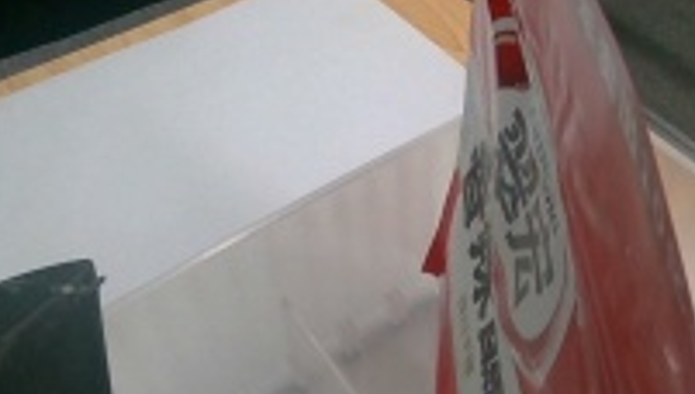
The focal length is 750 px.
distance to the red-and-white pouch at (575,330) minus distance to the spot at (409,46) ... -34.2 cm
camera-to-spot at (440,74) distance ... 44.9 cm
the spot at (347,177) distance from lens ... 26.7 cm
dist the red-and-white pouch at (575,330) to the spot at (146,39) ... 40.5 cm
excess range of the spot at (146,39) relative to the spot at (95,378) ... 39.4 cm
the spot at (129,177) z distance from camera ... 40.2 cm
